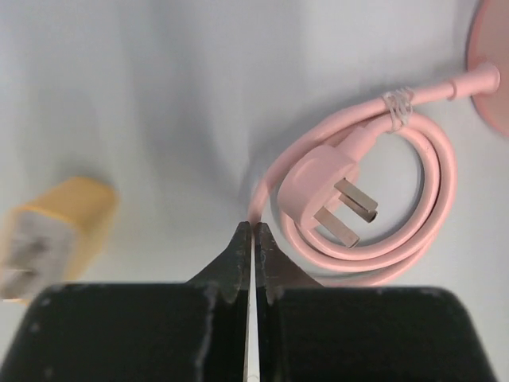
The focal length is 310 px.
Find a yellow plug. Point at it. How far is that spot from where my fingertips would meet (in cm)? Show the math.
Where the fingertips would meet: pixel (253, 230), depth ~ 14.9 cm
Yellow plug: pixel (57, 231), depth ~ 11.5 cm
Ahead = object depth - fingertip depth = 11.5 - 14.9 = -3.4 cm
Right of the fingertips ~ -7.3 cm
Down from the fingertips ~ -0.4 cm
Straight-line distance = sqrt(ahead**2 + right**2 + down**2) = sqrt((-3.4)**2 + (-7.3)**2 + (-0.4)**2) = 8.1 cm
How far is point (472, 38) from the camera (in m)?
0.140
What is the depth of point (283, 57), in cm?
14.1
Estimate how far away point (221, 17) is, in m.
0.133
